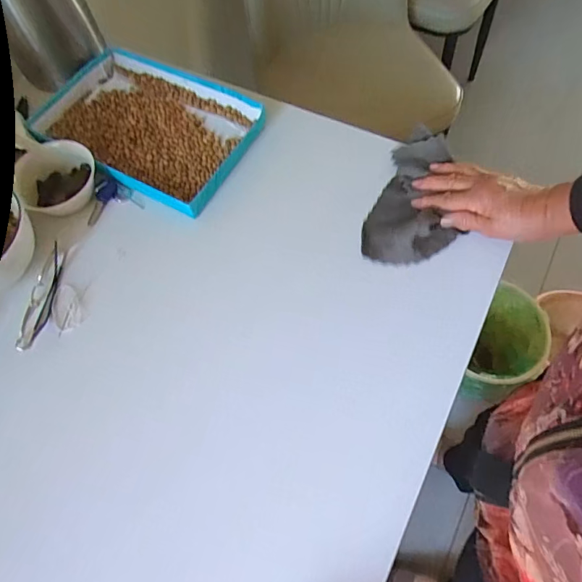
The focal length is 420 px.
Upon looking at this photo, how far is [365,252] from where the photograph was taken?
1.709ft

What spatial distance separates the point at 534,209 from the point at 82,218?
0.532m

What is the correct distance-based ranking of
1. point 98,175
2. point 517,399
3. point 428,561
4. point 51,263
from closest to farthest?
point 517,399 → point 51,263 → point 98,175 → point 428,561

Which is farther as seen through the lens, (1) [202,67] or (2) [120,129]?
(1) [202,67]

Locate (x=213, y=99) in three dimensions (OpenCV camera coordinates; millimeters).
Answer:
(-111, -274, 607)

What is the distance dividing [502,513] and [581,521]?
178mm

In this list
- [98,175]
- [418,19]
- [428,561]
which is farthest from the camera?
[418,19]

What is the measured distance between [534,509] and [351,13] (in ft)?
5.099

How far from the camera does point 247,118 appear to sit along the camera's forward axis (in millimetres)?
597

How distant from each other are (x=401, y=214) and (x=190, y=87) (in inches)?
13.87

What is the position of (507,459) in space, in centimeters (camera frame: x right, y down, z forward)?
(17.4, 13.5, 34.1)

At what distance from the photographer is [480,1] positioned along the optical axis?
40.98 inches

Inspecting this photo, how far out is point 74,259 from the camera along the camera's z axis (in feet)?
1.720

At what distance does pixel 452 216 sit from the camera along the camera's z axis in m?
0.509

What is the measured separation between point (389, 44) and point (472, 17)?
251 mm

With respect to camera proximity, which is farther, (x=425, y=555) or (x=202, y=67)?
(x=202, y=67)

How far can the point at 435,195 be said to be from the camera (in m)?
0.524

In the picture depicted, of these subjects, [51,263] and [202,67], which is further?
[202,67]

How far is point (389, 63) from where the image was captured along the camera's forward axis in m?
1.027

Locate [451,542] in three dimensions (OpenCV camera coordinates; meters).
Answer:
(0.381, 0.597, 1.008)

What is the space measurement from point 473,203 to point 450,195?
31mm

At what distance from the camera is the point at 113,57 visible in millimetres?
622

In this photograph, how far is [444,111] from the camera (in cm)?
108.7
